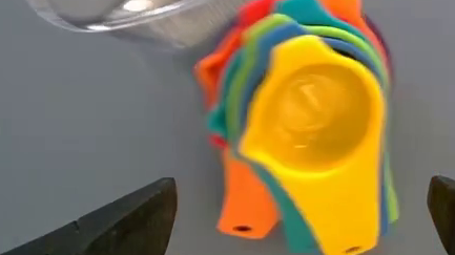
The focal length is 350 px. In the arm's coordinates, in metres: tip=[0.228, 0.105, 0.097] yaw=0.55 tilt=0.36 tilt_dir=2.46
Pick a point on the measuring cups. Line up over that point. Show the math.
Measuring cups: at (306, 129)
Spot straight below the gripper: (315, 183)
Gap right in the image ≈ -0.004 m
Gap up in the image ≈ 0.022 m
Image right, in the arm's axes = (cos(yaw), sin(yaw)) = (cos(0.55), sin(0.55)) = (0.853, 0.523)
Image up, in the arm's axes = (-sin(yaw), cos(yaw)) = (-0.523, 0.853)
Move = gap right × image right + gap up × image up = -0.004 × (0.853, 0.523) + 0.022 × (-0.523, 0.853) = (-0.015, 0.017) m
New position = tip + move = (0.228, 0.105) + (-0.015, 0.017) = (0.213, 0.122) m
Length of the move = √((-0.015)² + 0.017²) = 0.023 m
Lined up before moving (within 0.02 m)? 0.023 ≥ 0.02, so no
